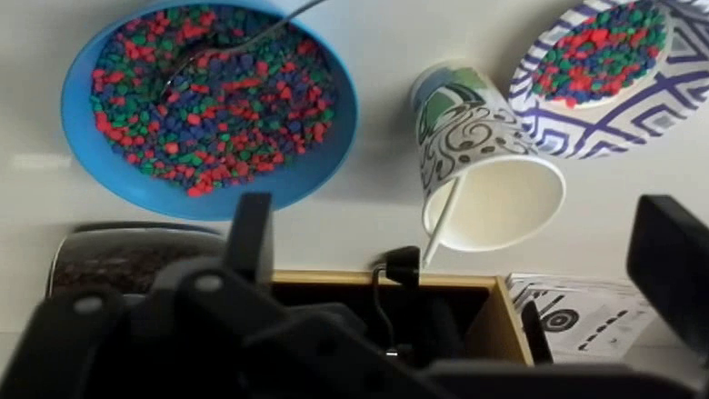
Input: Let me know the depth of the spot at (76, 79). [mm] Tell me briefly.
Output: Its depth is about 368 mm.
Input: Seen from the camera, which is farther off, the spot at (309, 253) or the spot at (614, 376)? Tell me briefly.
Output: It's the spot at (309, 253).
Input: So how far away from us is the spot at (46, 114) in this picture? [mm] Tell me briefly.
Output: Roughly 444 mm from the viewpoint.
